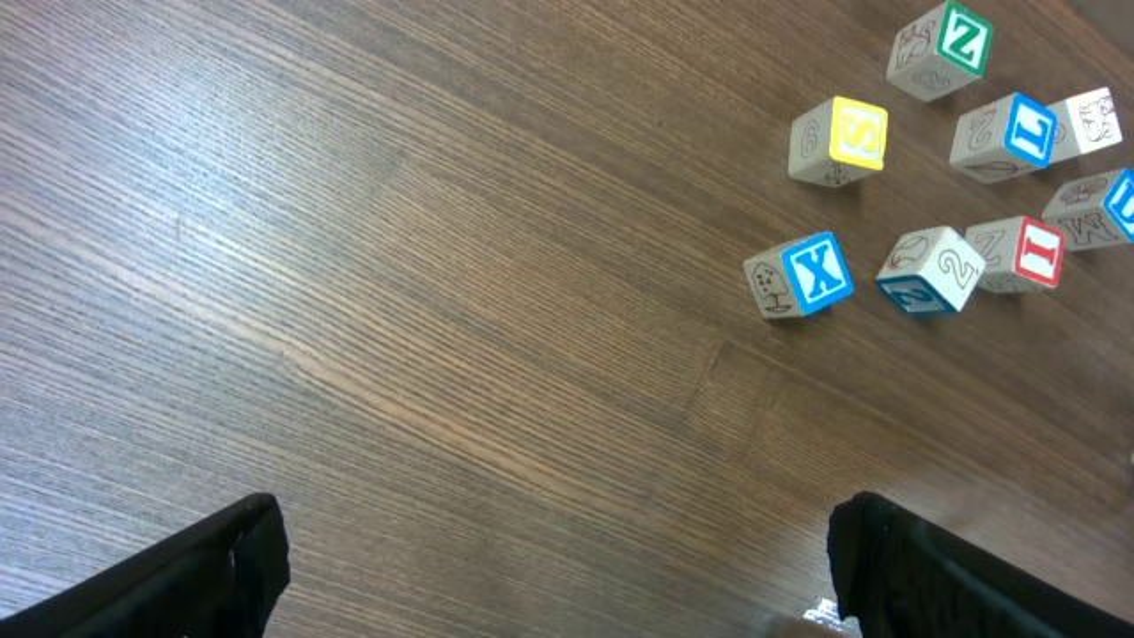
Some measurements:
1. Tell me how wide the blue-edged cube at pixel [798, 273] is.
~4 cm
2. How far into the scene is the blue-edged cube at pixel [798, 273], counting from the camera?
~25 cm
